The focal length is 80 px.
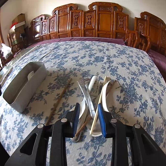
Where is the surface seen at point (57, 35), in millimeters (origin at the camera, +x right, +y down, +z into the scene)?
(-491, -880, 1206)

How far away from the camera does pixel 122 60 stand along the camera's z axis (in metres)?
0.336

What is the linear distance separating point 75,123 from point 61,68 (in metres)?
0.278

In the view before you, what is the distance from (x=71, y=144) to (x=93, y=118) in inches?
3.20

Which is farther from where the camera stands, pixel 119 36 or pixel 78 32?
pixel 78 32

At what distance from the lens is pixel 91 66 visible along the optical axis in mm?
315

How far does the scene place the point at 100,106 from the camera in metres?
0.110

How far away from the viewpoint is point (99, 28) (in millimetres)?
956

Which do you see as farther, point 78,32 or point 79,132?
point 78,32

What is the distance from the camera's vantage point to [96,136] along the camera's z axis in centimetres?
14.2

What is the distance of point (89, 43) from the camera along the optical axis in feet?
1.685

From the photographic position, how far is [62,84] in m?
0.258

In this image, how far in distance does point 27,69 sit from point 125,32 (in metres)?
1.231

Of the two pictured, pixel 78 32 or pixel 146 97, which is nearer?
pixel 146 97

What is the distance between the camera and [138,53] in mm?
405

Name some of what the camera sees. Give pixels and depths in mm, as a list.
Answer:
- tray [24,88]: 192 mm
- carved wooden bench [102,21]: 885 mm

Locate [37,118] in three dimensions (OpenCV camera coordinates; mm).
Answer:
(-129, 97, 178)

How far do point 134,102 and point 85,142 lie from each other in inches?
6.72
